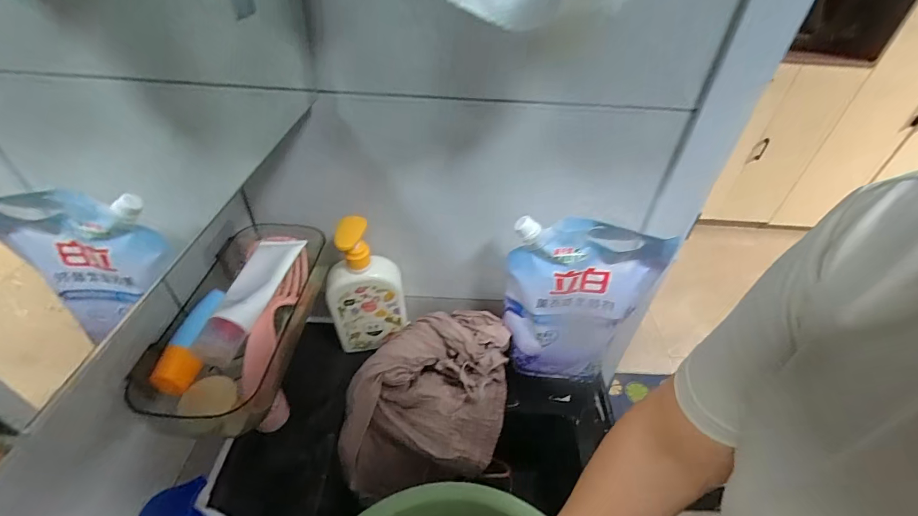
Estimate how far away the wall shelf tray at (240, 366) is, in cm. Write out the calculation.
Opposite edges: (317, 228), (170, 434)
Actual size ≈ 26.9 cm
Size in pixels = √((317 - 170)² + (434 - 228)²) = 253 px
Focal length ≈ 400 px
Depth = focal length · actual size / size in pixels = 400 · 26.9 / 253 = 42.5 cm
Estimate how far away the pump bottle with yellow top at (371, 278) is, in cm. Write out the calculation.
Opposite edges: (350, 215), (373, 349)
Actual size ≈ 18.8 cm
Size in pixels = √((373 - 350)² + (349 - 215)²) = 136 px
Depth = focal length · actual size / size in pixels = 400 · 18.8 / 136 = 55.3 cm
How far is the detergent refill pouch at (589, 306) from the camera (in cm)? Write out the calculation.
Opposite edges: (507, 255), (675, 255)
Actual size ≈ 22.1 cm
Size in pixels = 675 - 507 = 168 px
Depth = focal length · actual size / size in pixels = 400 · 22.1 / 168 = 52.6 cm
